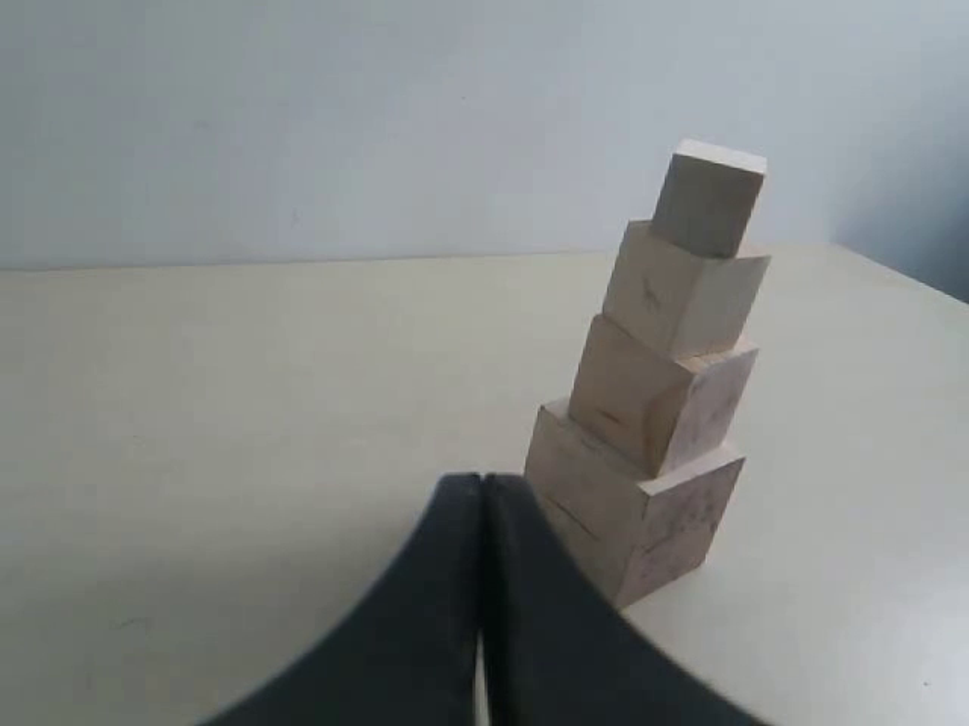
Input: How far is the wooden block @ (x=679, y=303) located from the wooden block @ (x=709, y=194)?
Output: Approximately 4.9 cm.
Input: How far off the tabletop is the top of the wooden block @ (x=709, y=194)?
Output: Its top is 22.6 cm up.
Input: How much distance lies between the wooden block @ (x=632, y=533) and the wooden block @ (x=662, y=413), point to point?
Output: That's roughly 5.9 cm.
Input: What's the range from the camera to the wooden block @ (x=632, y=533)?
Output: The depth is 35.8 cm.
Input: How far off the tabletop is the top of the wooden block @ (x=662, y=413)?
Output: It reaches 13.5 cm.
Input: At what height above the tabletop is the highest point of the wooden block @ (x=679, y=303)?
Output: Its top is 18.4 cm up.
